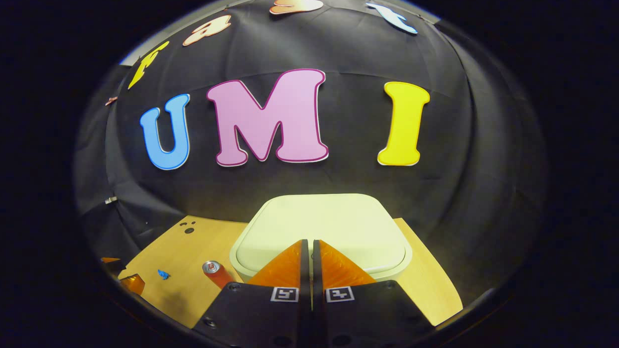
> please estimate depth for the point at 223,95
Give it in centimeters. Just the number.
36.6
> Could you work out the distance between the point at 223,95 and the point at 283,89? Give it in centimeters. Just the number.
18.1
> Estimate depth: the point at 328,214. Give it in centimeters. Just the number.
22.6
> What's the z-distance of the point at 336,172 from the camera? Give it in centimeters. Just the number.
47.1
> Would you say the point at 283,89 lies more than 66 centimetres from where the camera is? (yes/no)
no
